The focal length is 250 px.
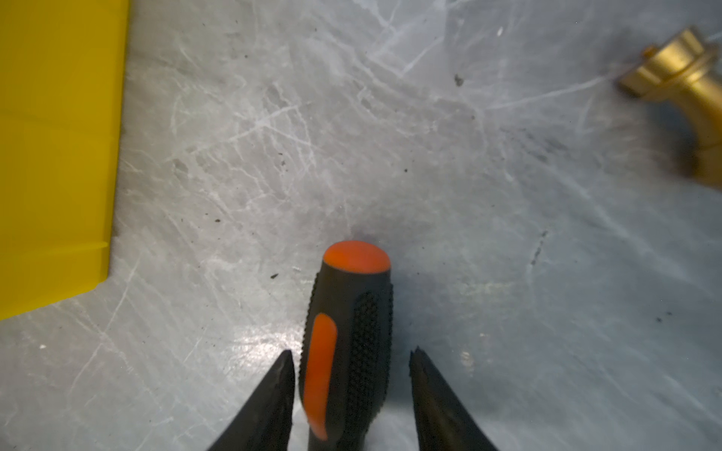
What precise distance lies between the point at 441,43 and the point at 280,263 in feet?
0.341

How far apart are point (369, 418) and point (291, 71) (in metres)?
0.124

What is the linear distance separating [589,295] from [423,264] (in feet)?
0.204

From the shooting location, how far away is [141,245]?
11.4cm

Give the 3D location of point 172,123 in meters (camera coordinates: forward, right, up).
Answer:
(0.109, -0.078, 0.039)

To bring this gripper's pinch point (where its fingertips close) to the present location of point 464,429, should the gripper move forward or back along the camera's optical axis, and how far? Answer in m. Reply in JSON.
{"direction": "back", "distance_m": 0.034}

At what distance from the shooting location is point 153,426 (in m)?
0.120

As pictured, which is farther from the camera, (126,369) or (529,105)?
(126,369)

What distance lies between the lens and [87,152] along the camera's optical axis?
0.099 metres

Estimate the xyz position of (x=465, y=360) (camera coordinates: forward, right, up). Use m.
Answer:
(0.102, 0.045, -0.054)

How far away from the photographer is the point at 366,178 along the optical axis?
0.336 ft

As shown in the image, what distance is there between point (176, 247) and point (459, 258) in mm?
121

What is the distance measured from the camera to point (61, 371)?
0.409 feet

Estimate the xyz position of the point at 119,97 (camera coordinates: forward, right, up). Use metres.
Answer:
(0.108, -0.100, 0.049)

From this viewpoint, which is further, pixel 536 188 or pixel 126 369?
pixel 126 369

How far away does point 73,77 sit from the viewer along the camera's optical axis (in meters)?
0.091

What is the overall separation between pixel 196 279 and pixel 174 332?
0.087ft

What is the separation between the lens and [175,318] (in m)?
0.115

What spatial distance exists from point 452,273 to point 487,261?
1.4cm

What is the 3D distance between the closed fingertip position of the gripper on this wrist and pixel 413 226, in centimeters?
5.5

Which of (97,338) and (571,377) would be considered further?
(97,338)

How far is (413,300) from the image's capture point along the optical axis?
103 mm

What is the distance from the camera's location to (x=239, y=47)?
0.105 meters

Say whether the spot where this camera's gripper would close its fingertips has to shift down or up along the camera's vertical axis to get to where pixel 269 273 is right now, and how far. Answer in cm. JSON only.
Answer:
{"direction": "up", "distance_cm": 2.9}

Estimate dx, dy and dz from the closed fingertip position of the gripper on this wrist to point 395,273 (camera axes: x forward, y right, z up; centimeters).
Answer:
(0.9, 1.8, 3.0)
